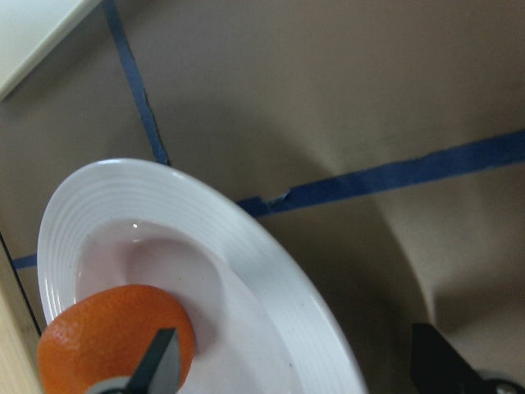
### How far do the fingertips need to slide left or right to match up with the orange? I need it in centimeters.
8.4 to the left

### How far above or below the gripper's pointing line does the orange sit in the in-hand camera? I need it in centimeters.
0.5 down

